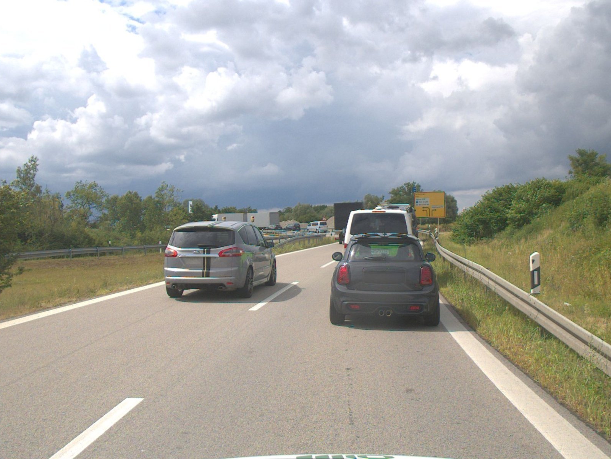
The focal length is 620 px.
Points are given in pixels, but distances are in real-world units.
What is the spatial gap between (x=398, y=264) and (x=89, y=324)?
4986 mm

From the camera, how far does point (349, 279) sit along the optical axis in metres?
9.44

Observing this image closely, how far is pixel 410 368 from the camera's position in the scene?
684 centimetres

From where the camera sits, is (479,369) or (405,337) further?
(405,337)

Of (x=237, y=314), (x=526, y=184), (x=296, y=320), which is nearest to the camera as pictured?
(x=296, y=320)

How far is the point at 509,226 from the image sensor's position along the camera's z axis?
4954cm

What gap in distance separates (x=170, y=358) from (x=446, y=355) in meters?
3.30

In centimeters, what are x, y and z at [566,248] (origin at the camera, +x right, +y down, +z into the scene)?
(1023, 70, 2405)

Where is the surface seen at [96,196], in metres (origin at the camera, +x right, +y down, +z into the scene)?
(-24.41, -3.64, 72.26)

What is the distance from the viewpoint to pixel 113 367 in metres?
6.86

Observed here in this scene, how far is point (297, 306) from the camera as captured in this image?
1208 cm

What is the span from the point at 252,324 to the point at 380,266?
2.20 meters

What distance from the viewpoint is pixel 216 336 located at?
28.5 feet

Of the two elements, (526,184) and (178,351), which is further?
(526,184)

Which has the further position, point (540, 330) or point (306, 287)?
point (306, 287)

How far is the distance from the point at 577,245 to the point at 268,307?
48.1ft

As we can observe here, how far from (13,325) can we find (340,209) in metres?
40.9

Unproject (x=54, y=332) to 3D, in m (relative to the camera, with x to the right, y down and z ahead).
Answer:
(-3.67, 1.44, 9.07)

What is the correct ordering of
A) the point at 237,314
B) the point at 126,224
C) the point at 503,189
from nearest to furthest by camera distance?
the point at 237,314 < the point at 503,189 < the point at 126,224

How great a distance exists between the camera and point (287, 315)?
35.6 feet

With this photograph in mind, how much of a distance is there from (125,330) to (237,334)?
1763 mm

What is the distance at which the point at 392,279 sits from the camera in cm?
943

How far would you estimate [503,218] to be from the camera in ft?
181
